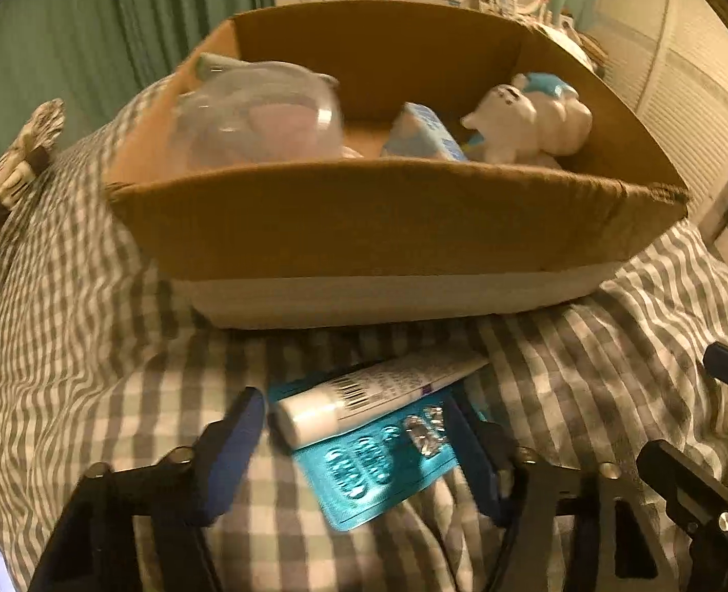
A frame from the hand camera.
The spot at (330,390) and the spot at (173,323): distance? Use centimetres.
approx 8.7 centimeters
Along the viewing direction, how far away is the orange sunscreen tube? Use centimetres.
I can't spot any orange sunscreen tube.
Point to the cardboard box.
(394,222)
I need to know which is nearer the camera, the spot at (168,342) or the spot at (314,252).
It looks like the spot at (314,252) is nearer.
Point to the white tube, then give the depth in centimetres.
(379,397), 11.5 centimeters
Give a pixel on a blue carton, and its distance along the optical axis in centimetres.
(424,134), 14.6 centimeters
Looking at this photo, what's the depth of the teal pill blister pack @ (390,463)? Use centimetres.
Around 11.4 centimeters.
